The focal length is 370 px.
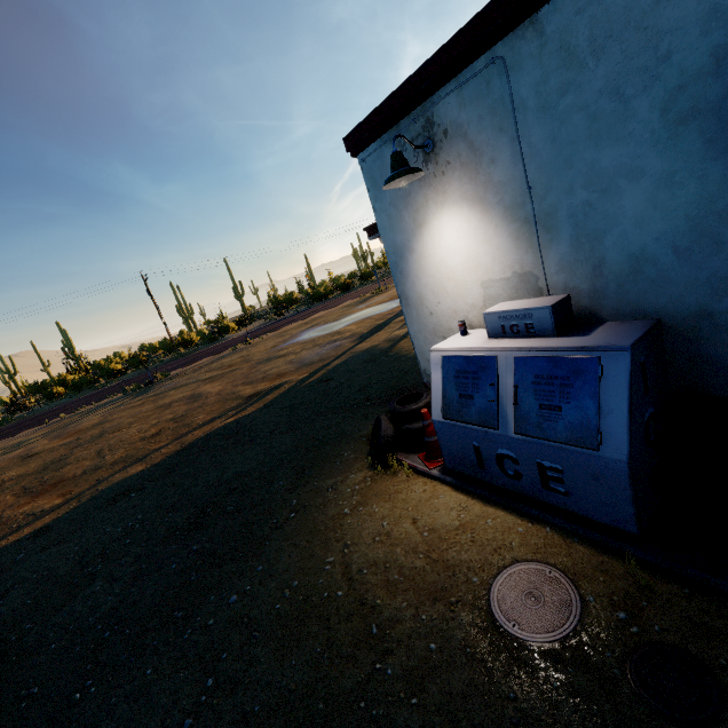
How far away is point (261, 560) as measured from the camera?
4.45 m

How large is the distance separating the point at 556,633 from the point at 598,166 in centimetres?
348

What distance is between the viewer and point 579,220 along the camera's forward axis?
123 inches

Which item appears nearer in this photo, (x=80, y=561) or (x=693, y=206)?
(x=693, y=206)

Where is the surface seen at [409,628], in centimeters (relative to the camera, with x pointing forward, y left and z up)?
(295, -36, -213)

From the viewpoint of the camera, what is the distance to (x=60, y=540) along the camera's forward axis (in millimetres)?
6775

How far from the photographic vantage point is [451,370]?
4.00 meters

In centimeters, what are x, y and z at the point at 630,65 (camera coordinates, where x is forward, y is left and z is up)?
(252, -183, 205)

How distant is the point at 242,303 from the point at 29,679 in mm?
60443

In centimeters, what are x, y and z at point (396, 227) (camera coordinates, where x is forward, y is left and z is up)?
(482, -43, 180)

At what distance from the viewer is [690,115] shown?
94.0 inches

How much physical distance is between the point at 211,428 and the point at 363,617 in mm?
8219

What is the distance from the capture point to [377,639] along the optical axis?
299cm

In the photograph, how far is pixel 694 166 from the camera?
247 centimetres

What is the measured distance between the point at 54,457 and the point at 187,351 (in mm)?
23031

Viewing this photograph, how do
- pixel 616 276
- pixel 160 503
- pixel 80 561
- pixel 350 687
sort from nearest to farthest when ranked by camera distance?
pixel 350 687
pixel 616 276
pixel 80 561
pixel 160 503

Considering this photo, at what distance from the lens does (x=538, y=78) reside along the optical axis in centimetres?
296

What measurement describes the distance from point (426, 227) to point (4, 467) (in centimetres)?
1856

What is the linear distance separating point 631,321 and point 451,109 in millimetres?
2615

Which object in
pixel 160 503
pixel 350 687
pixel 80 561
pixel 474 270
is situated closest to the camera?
pixel 350 687

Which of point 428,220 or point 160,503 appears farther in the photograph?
point 160,503

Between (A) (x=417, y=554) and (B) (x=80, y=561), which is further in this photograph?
(B) (x=80, y=561)

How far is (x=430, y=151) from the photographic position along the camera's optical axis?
3.98 meters
